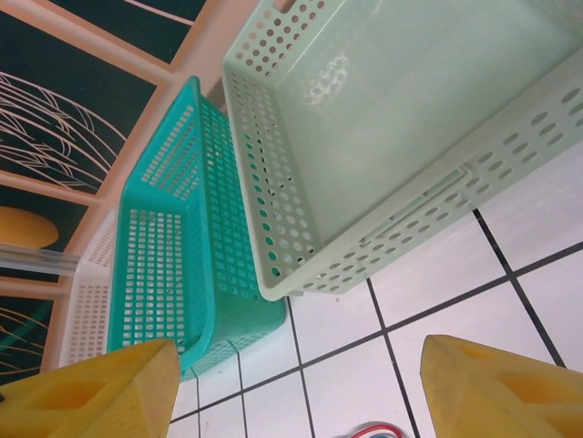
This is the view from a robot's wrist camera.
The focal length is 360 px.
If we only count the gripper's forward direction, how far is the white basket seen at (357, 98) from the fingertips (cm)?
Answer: 30.8 cm or so.
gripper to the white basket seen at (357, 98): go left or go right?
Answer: Right, judging by the image.
